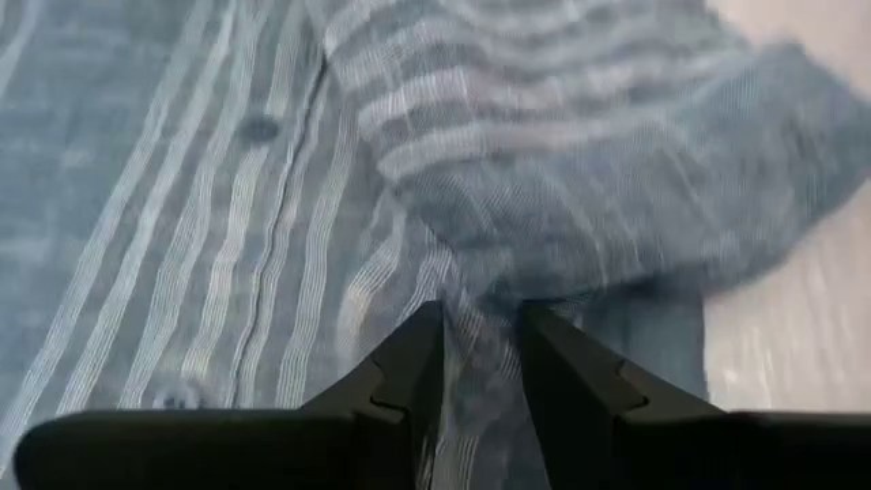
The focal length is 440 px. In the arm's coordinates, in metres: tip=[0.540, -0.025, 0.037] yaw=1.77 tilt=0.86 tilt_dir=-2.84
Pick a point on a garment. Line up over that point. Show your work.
Garment: pixel (294, 165)
Spot straight below the gripper: (481, 337)
Error right in the image ≈ -0.064 m
Error up in the image ≈ 0.065 m
Image right, in the arm's axes = (cos(yaw), sin(yaw)) = (cos(1.77), sin(1.77)) = (-0.198, 0.980)
Image up, in the arm's axes = (-sin(yaw), cos(yaw)) = (-0.980, -0.198)
Move = error right × image right + error up × image up = -0.064 × (-0.198, 0.980) + 0.065 × (-0.980, -0.198) = (-0.051, -0.076) m
Target = tip + move = (0.540, -0.025) + (-0.051, -0.076) = (0.489, -0.101) m
Distance to move = √((-0.051)² + (-0.076)²) = 0.092 m
Already lined up (within 0.02 m)? 0.092 ≥ 0.02, so no
